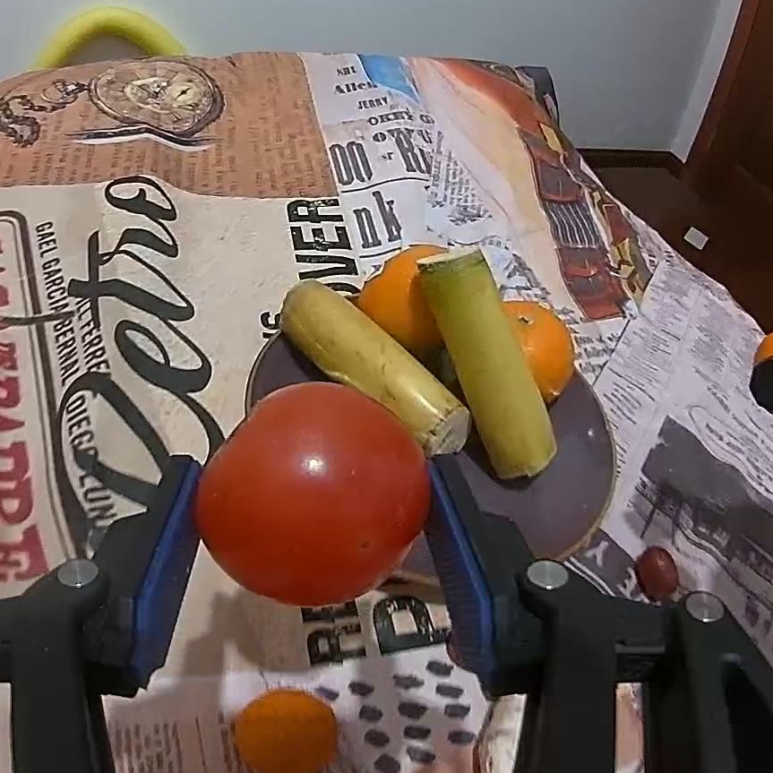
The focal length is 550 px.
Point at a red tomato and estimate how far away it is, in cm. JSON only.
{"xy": [312, 503], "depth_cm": 9.5}
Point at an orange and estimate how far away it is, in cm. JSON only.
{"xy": [545, 342], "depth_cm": 27.7}
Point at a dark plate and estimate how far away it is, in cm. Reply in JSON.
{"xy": [555, 508], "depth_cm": 24.3}
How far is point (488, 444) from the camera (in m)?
0.251
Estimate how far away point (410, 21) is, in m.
1.263
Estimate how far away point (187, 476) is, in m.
0.109
